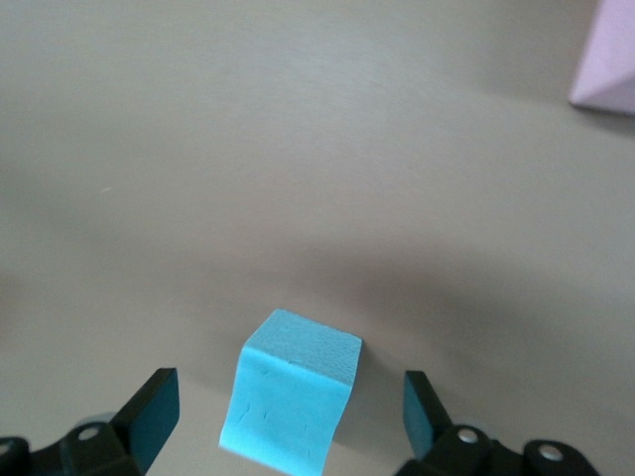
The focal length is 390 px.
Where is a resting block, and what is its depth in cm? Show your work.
Location: (296, 371)
Edges: (236, 373), (342, 412)
Size in the image = √((342 - 236)² + (412 - 373)²) = 113 px
Actual size ≈ 5.9 cm
Distance = focal length × actual size / size in the image = 390 × 5.9 / 113 = 20.4 cm
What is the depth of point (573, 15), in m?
0.20
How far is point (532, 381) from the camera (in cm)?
23.4
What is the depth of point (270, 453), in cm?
20.9
